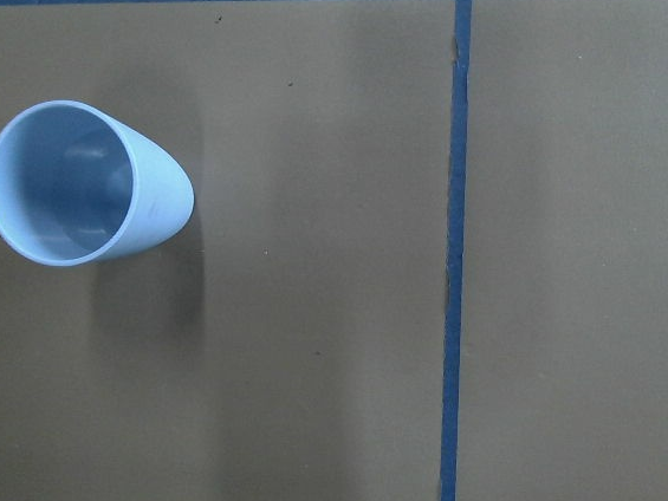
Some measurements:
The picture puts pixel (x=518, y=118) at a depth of 0.341 m.
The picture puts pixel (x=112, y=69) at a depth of 0.370 m.
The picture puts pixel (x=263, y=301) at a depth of 0.362 m.
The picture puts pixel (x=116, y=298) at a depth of 0.373 m.
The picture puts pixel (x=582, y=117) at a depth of 0.337 m.
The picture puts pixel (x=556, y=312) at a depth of 0.341 m.
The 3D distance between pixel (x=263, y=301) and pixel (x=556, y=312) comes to 0.188 m.
